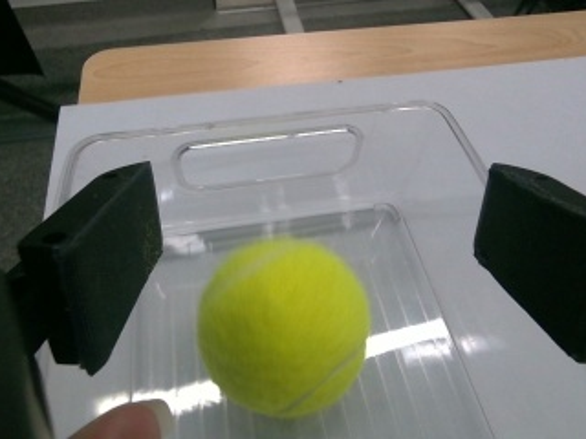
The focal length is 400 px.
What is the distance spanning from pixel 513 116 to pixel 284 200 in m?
0.189

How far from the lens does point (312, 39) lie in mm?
376

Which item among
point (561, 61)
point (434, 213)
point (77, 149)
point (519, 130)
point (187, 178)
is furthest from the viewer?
point (561, 61)

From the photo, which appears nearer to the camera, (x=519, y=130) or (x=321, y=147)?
(x=321, y=147)

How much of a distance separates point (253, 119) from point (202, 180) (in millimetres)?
43

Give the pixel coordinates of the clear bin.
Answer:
(284, 328)

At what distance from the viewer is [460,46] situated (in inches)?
14.93

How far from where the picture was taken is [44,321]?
70 mm

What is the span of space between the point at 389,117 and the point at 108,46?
155.3 centimetres

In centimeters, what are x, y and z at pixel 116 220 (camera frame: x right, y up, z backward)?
(-3.6, 0.0, -8.0)

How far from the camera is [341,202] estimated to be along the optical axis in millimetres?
235

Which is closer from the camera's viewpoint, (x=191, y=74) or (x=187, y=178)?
(x=187, y=178)

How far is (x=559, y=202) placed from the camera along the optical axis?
0.253 ft

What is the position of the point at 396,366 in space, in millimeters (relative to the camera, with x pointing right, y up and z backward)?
(47, -68, -181)

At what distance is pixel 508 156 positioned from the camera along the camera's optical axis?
0.875 feet

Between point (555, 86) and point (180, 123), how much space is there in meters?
0.292

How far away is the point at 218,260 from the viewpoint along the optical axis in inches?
8.36

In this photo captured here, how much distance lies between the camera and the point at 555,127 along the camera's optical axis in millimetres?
286
